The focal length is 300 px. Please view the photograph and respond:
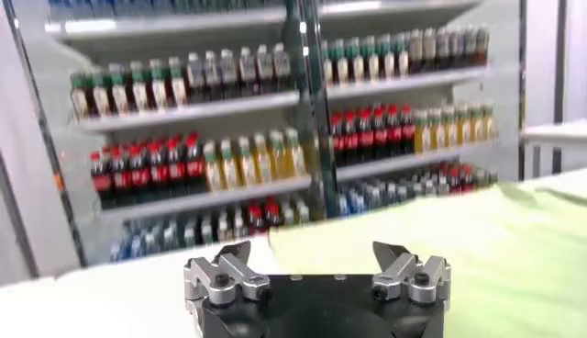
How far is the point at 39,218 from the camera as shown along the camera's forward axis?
1.77 meters

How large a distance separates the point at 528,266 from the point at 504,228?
82 millimetres

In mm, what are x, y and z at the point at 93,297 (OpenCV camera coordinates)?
(-240, 147, 358)

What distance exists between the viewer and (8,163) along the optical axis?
5.411ft

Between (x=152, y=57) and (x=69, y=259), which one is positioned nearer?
(x=152, y=57)

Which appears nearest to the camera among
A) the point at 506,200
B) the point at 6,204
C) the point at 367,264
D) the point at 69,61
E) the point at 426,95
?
the point at 367,264

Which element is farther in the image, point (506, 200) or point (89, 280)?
point (506, 200)

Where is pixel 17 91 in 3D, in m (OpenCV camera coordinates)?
(-1.432, -0.427, 1.558)

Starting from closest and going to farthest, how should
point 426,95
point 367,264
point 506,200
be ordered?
1. point 367,264
2. point 506,200
3. point 426,95

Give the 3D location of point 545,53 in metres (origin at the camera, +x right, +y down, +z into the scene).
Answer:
(1.821, -0.868, 2.172)

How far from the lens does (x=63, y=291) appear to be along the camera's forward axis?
1.223 feet

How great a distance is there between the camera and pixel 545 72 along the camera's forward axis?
222.0cm

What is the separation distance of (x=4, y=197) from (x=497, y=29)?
2.71 meters

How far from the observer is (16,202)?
1.72 metres

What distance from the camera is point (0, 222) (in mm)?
1737

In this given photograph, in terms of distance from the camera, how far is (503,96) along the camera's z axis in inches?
56.77

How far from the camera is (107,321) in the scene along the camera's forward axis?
1.042 ft

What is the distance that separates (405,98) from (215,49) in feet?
2.76

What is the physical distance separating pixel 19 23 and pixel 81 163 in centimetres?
50.9

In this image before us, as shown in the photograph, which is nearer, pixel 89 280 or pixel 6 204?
pixel 89 280

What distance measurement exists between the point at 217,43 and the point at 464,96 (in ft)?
3.82

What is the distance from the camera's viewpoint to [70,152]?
3.821 ft

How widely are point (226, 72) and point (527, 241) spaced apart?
3.043 feet
